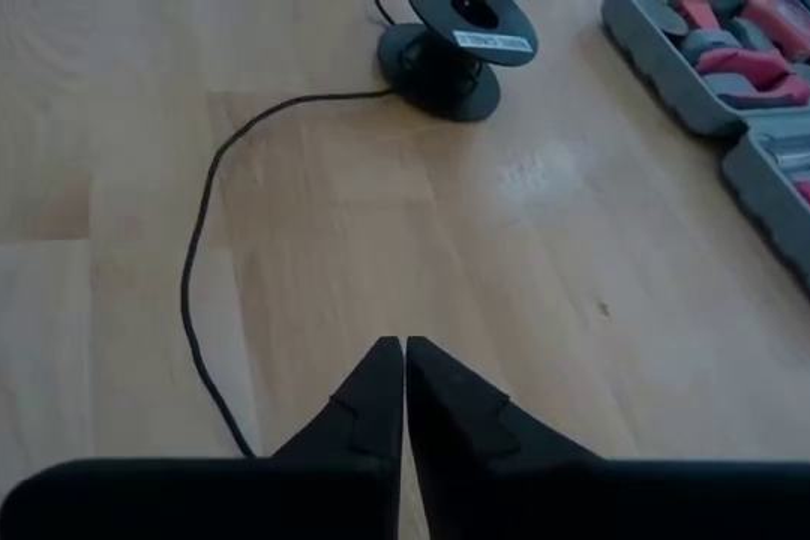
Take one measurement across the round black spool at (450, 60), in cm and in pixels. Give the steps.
Actual span ≈ 6.9 cm
Opposite edges: (380, 60), (530, 60)
Span in the image = 530 − 380 = 150 px
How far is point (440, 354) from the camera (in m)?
0.093
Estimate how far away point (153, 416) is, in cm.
13.6
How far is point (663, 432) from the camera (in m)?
0.181
